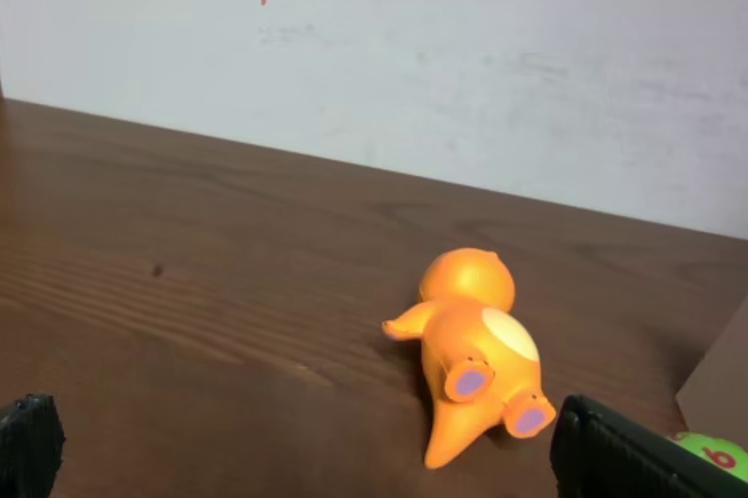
remaining stroke from the gripper tips to the orange rubber animal:
5.4 inches
